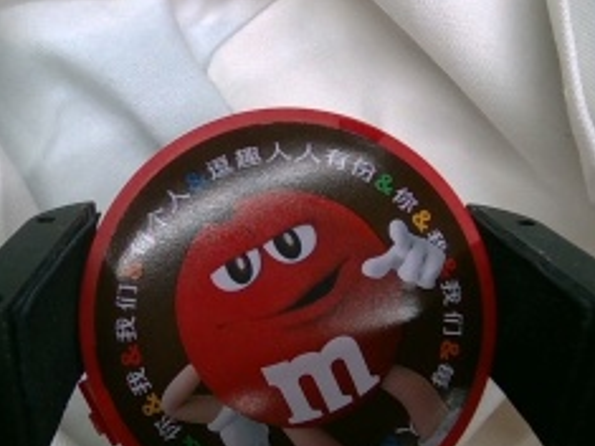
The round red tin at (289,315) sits 3.2 inches from the camera.
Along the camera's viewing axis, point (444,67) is 6.7 inches out.
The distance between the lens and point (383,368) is 3.2 inches.
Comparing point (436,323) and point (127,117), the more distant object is point (127,117).
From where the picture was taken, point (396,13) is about 6.6 inches away.
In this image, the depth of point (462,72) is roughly 6.6 inches.
